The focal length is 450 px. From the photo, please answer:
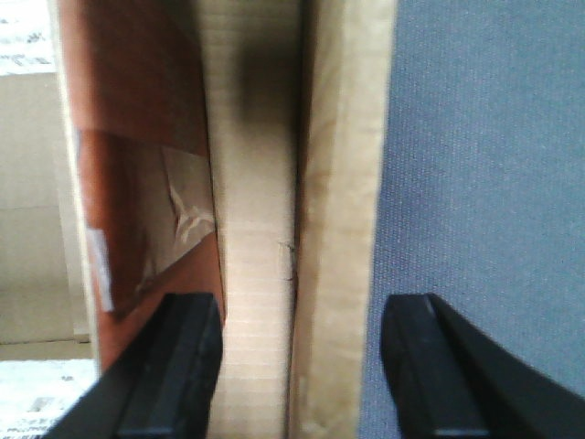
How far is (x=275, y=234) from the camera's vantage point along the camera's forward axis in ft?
0.83

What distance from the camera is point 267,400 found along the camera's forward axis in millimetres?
262

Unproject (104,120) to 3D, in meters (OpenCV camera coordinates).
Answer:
(-0.037, -0.017, 0.090)

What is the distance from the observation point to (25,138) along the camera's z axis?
24.6 centimetres

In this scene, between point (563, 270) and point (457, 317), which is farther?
point (563, 270)

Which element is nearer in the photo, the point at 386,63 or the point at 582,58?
the point at 386,63

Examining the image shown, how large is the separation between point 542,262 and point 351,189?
240 mm

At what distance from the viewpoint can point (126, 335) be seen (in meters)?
0.10

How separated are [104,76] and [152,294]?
5.3cm

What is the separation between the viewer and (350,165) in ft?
0.23

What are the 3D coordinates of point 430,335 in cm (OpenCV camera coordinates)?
(2.6, 2.5, 8.7)

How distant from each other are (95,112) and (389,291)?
200 mm

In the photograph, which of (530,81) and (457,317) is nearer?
(457,317)

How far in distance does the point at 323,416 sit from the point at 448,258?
0.653ft

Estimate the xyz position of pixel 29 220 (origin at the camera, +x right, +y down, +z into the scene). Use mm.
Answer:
(-145, 8, 251)

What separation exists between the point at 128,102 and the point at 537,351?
0.876 ft

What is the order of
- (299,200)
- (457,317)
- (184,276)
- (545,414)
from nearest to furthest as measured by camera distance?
(545,414)
(457,317)
(184,276)
(299,200)

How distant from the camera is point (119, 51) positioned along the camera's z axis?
10.1cm

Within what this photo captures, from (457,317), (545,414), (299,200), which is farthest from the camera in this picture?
(299,200)

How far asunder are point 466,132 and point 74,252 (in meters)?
0.23

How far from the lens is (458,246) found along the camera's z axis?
259 mm

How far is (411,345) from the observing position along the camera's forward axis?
0.08 meters

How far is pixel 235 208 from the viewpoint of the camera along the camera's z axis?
0.832 feet
